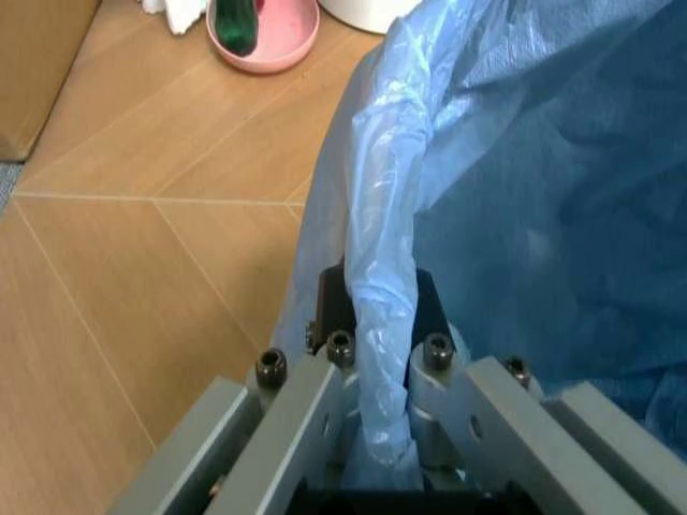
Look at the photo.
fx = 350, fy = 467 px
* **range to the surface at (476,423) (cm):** 8
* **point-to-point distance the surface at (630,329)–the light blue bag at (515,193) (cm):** 10
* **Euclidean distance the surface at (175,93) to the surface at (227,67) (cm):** 10
